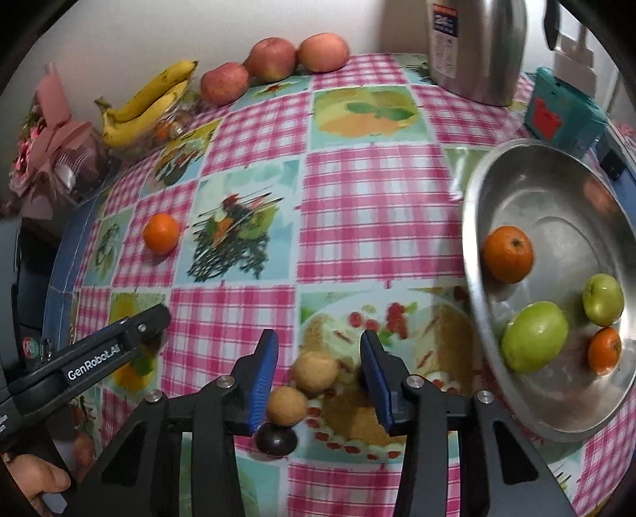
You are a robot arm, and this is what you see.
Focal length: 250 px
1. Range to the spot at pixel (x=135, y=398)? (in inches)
~6.6 inches.
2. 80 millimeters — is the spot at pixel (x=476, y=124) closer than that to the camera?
No.
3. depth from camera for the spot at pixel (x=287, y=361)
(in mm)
~152 millimeters.
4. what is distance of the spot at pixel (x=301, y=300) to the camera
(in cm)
~16.3 centimeters.
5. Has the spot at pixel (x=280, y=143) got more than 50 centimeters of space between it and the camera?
No.
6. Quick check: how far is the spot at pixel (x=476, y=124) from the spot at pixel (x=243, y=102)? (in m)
~0.305 meters.
